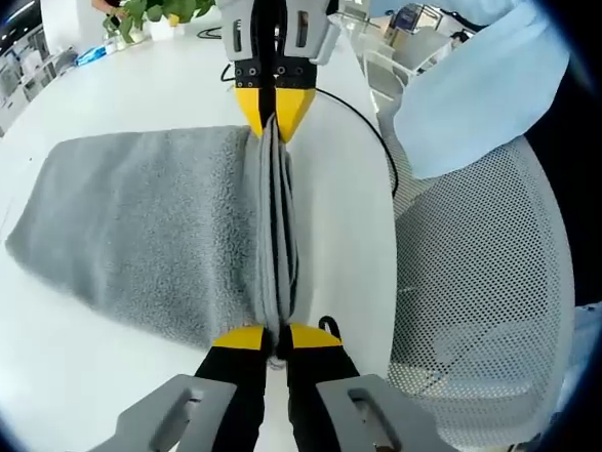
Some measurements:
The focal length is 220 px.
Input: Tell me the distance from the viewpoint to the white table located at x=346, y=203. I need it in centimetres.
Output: Roughly 20.9 centimetres from the viewpoint.
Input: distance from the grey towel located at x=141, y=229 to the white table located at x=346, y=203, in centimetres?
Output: roughly 18.2 centimetres
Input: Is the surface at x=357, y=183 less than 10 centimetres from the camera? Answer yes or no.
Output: no
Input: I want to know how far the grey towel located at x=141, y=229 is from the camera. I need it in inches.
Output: Close to 5.1 inches.
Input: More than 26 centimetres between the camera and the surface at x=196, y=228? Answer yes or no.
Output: no
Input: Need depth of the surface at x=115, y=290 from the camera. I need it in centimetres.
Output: Approximately 10.7 centimetres.
